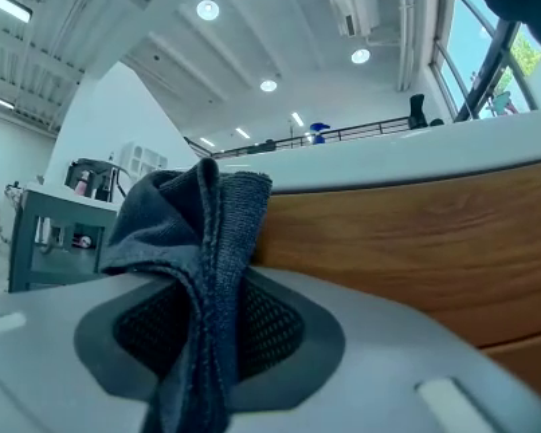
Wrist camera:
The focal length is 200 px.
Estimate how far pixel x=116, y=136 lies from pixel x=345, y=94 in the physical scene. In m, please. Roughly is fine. 6.7 metres.
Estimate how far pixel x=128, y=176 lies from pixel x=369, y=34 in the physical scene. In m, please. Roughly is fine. 6.4 metres.
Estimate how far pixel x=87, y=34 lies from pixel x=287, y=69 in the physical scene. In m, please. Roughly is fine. 6.3 metres.
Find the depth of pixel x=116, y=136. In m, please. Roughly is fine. 2.8 metres.
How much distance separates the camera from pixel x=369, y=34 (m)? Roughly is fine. 3.9 metres.
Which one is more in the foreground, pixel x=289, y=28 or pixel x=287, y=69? Pixel x=289, y=28.
